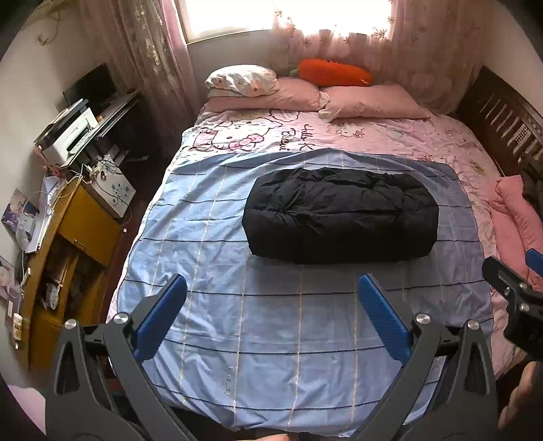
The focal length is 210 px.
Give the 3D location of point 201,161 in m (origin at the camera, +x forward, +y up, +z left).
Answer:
(0.835, 0.232, 0.301)

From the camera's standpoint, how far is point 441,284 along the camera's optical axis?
469mm

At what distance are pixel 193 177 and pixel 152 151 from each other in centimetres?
118.8

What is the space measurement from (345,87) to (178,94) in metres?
1.150

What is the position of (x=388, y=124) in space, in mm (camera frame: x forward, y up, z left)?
(934, 503, -639)

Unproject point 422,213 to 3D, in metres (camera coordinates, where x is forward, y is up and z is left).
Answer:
(0.467, 0.007, -0.414)

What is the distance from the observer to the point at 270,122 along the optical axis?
3.243 ft

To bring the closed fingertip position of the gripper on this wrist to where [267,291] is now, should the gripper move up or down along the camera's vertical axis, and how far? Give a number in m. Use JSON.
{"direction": "down", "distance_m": 0.170}

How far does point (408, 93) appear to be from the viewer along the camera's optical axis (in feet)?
3.489

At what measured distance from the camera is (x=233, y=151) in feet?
2.869

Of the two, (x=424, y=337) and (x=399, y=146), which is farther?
(x=399, y=146)

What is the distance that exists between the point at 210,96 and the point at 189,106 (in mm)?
422

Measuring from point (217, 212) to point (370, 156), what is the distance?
654 mm

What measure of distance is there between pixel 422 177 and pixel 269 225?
0.698 metres

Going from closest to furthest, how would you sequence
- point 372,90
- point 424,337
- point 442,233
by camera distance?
point 424,337 < point 442,233 < point 372,90

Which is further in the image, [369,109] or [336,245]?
[369,109]

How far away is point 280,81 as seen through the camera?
1.073 m

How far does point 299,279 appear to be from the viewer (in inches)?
21.71

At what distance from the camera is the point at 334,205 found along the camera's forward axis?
0.521 m

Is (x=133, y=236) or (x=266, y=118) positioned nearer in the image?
(x=266, y=118)

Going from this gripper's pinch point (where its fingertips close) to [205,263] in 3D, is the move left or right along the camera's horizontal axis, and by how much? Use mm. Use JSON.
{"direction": "left", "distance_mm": 197}

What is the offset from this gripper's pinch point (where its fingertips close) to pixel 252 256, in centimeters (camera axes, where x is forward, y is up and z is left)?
(46.6, -8.1, 5.6)

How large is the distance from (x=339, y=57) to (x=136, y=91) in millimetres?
1513

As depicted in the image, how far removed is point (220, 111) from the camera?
3.512 ft

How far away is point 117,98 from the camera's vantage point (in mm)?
1195

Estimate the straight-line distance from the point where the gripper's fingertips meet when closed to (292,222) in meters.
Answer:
0.395

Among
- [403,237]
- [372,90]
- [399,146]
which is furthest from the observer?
[372,90]
